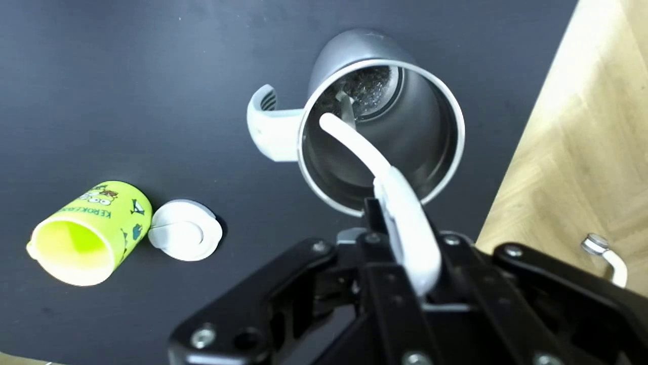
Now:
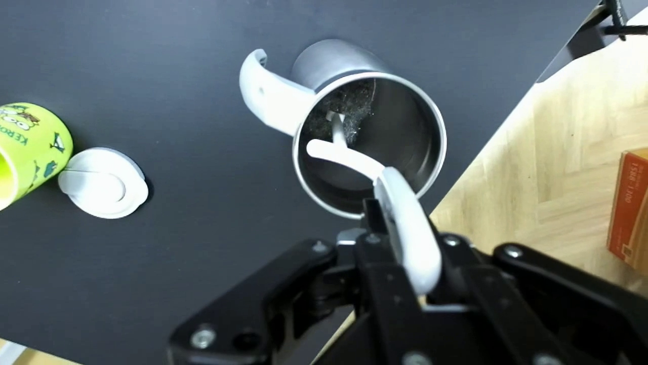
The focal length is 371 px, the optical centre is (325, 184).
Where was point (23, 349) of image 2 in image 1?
out of view
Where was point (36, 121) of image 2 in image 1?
[115, 195]
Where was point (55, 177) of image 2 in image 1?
[146, 236]
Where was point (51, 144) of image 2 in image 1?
[132, 210]
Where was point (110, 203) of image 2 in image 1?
[194, 247]
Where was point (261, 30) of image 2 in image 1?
[272, 48]
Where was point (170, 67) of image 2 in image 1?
[204, 112]
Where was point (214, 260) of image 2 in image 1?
hidden
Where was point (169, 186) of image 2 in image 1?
[238, 219]
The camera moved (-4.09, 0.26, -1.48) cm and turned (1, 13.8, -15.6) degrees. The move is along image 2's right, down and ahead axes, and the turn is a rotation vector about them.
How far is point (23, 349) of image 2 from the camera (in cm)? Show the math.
Same point in image 1: out of view, so can't triangulate
Estimated depth ≈ 110.3 cm
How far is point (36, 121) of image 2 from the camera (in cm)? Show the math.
Same point in image 1: (115, 195)
Lens distortion: small
With the camera's turn undone = (115, 195) rotated by (-1, -13.8, 15.6) degrees = (-18, 123)
Shift in x = -18 - 36 = -54 px
Pixels from centre = -18 - 325 = -343 px
Depth = (focal length * move right - pixels from centre * move ahead) / shift = (371 * (-4.09) - (-343) * (-1.48)) / (-54) = (-1517.39 - 507.64) / (-54) = -2025.03 / (-54) = 37.5 cm
